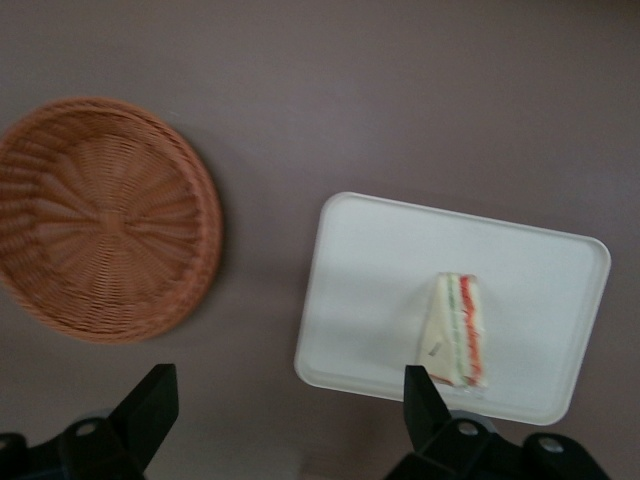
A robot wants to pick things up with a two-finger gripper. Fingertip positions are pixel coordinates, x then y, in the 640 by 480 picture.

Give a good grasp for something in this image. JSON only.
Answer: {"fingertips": [[430, 335], [488, 340]]}

